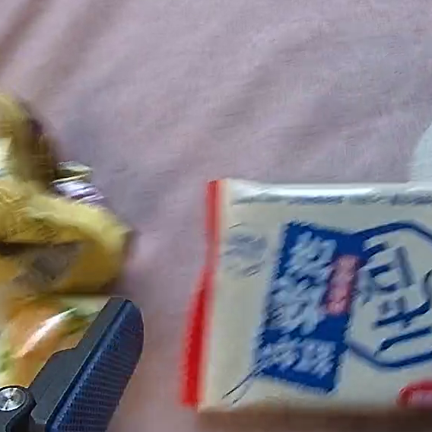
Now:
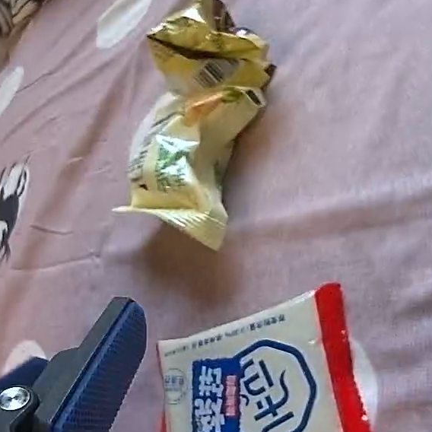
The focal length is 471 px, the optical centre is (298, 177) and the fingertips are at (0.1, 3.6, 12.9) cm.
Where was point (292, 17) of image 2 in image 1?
[156, 140]
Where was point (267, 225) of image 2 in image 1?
out of view
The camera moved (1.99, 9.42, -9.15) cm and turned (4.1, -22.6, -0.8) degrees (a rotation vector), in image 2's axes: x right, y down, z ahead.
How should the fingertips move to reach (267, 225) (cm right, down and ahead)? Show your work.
In image 1: out of view, so can't triangulate
Estimated depth ≈ 21.2 cm
Right of the camera = (x − centre x) × depth ÷ focal length = (267 − 298) × 21.2 ÷ 471 = -1.4 cm
Down from the camera = (y − centre y) × depth ÷ focal length = (225 − 177) × 21.2 ÷ 471 = 2.2 cm
Offset = (right, down, depth) − fingertips = (-1.4, 2.2, 21.2) − (0.1, 3.6, 12.9) = (-1.5, -1.4, 8.3) cm
Between the fingers? no
